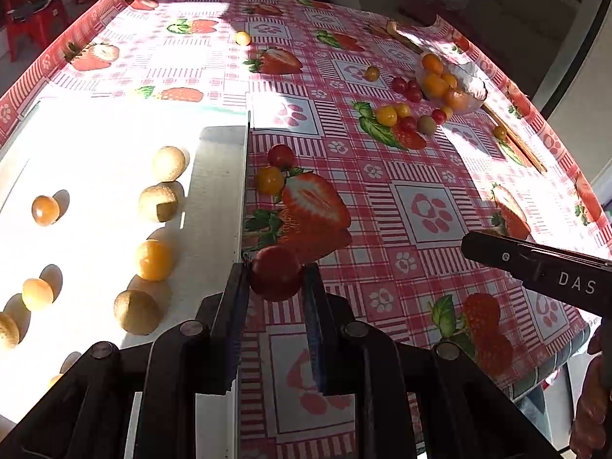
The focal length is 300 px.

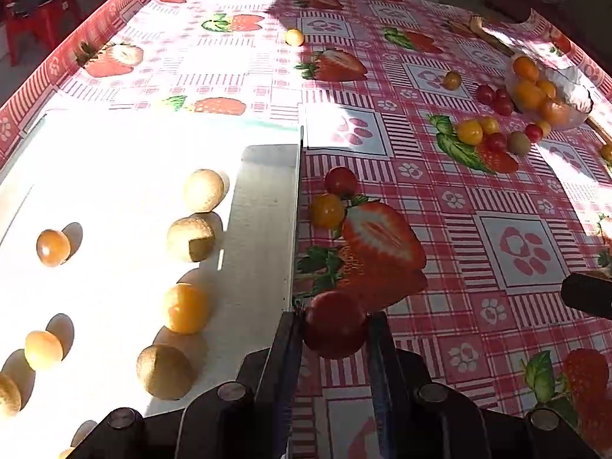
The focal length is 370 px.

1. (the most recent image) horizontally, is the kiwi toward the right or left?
left
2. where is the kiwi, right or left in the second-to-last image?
left
